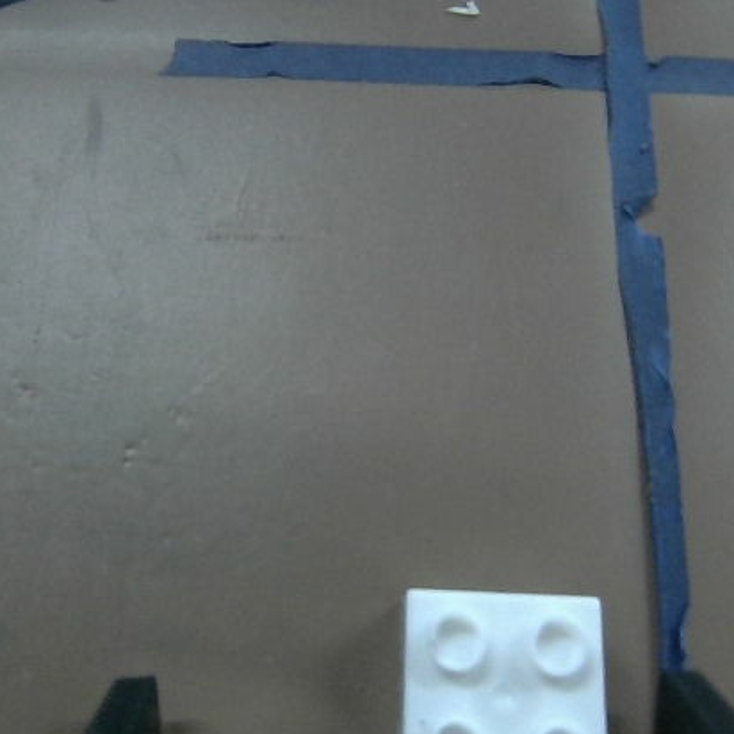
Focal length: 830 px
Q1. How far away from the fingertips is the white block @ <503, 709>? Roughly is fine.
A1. Close to 3cm.

